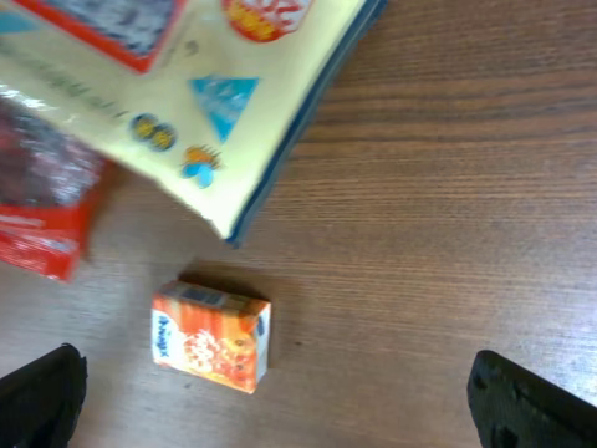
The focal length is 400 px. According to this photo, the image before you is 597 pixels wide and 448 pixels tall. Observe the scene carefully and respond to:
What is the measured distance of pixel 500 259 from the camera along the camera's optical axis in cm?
20.8

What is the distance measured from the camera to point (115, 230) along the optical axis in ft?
0.928

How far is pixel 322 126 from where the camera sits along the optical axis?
0.219 m

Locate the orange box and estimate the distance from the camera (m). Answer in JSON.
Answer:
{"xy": [212, 336], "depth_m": 0.239}

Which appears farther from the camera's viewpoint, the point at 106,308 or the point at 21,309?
the point at 21,309

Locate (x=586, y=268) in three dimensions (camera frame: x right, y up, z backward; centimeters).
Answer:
(13.6, -2.1, -19.7)

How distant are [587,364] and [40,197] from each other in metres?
0.334

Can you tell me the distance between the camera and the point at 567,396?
73 millimetres

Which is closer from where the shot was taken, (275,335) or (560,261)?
(560,261)

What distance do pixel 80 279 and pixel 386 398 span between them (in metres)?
0.240

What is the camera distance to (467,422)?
0.770 ft

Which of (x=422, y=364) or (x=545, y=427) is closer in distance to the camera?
(x=545, y=427)

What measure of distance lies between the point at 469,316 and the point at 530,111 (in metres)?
0.106

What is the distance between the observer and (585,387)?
210mm

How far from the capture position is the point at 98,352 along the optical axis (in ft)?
1.049

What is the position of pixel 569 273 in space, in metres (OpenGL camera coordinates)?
(0.129, -0.024, -0.200)

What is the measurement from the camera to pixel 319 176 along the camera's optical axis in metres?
0.226

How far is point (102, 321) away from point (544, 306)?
0.297 meters
